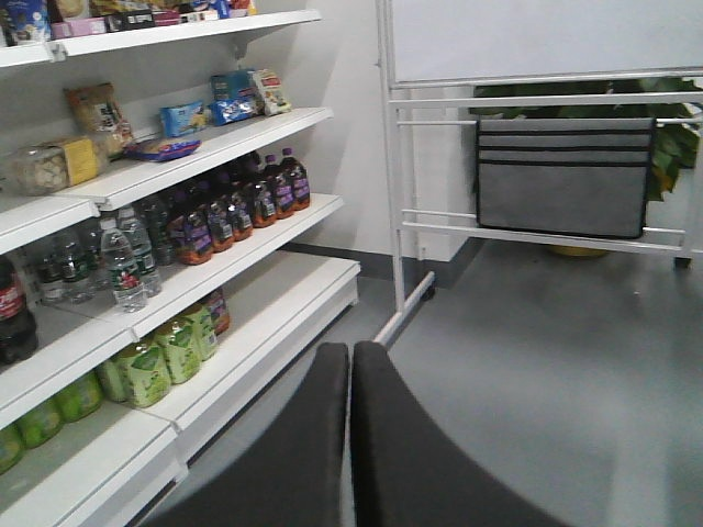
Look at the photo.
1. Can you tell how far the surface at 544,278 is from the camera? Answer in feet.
6.7 feet.
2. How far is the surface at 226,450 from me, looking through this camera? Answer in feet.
4.6 feet.
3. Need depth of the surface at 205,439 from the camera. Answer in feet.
4.6 feet.
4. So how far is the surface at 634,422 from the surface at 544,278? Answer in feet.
2.5 feet.
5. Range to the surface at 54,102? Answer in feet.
4.4 feet.
